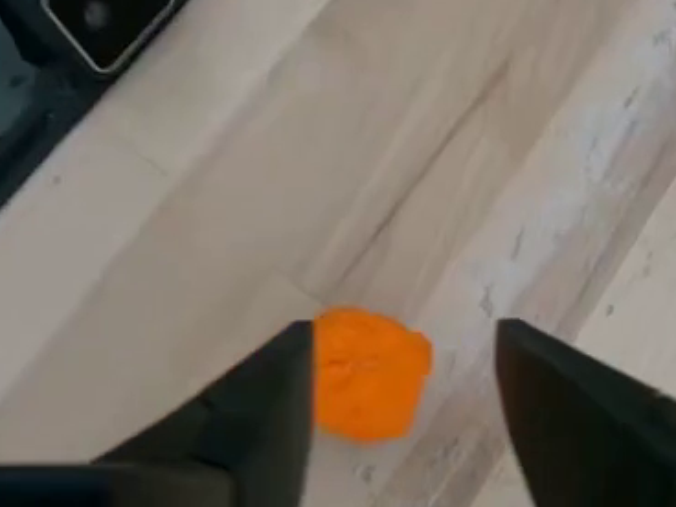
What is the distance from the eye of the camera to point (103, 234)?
0.208 metres

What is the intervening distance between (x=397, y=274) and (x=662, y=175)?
0.099 meters

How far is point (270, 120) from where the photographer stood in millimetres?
215

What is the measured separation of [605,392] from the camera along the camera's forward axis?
0.074 meters

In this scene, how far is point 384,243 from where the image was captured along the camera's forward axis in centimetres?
20.3

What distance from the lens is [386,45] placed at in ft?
0.722

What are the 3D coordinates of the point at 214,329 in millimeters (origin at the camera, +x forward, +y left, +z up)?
(199, 41, -25)

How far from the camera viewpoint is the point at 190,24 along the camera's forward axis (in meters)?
0.225

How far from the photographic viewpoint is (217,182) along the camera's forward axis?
0.211 meters

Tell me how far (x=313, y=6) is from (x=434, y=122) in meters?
0.066

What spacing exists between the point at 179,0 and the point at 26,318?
0.422 ft

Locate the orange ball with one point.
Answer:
(371, 375)

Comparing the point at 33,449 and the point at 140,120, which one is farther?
the point at 140,120

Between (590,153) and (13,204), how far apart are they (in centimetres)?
20.5

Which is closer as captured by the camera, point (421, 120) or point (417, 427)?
point (417, 427)

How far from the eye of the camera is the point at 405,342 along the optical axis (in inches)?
6.71

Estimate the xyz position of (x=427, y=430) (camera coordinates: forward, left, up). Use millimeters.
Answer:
(189, -28, -56)
